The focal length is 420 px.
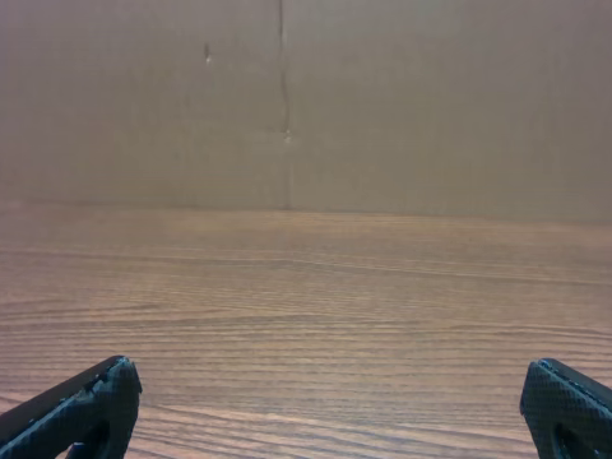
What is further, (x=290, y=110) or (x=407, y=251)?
(x=290, y=110)

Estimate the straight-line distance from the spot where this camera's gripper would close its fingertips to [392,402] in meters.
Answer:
0.246

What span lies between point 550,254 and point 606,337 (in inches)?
6.17

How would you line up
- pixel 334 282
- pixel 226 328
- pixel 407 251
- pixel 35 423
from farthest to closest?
pixel 407 251
pixel 334 282
pixel 226 328
pixel 35 423

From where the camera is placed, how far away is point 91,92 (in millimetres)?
599

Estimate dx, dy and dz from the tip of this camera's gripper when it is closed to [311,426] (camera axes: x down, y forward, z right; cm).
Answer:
(10.7, 20.3, -0.1)

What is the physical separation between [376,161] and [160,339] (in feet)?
1.220

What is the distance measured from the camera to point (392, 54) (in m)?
0.526

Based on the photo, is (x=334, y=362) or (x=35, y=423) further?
(x=334, y=362)

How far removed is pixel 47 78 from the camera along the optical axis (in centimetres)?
59.7

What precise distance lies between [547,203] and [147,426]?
22.70 inches

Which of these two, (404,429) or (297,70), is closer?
(404,429)

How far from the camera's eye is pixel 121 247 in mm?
550

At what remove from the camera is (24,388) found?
34.0 centimetres

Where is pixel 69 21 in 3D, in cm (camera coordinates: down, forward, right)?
(-27.5, 55.7, -31.0)

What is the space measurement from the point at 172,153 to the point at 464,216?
0.448 meters

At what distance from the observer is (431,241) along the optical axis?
544mm

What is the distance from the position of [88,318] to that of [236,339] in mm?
155

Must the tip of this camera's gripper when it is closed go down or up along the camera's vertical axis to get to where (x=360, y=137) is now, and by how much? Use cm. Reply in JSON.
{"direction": "up", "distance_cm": 16.5}

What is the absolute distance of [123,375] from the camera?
9.2cm

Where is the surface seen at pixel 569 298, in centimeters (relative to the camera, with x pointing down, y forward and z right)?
(7.4, 42.1, 28.0)

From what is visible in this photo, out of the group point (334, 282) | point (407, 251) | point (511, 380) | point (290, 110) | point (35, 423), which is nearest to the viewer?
point (35, 423)

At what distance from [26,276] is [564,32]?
0.706 m

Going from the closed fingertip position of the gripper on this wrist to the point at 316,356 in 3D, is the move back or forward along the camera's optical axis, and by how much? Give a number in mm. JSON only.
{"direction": "forward", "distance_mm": 266}

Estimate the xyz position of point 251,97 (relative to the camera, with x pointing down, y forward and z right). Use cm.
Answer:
(-18.2, 57.4, -7.4)

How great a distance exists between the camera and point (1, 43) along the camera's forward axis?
1.913 ft

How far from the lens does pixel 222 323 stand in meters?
0.406
